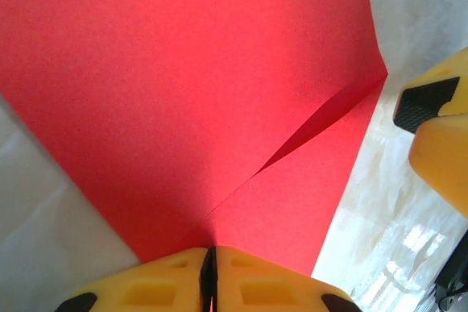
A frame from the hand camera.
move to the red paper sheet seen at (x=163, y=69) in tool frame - Left by 0 in, up by 2 in, back by 0 in
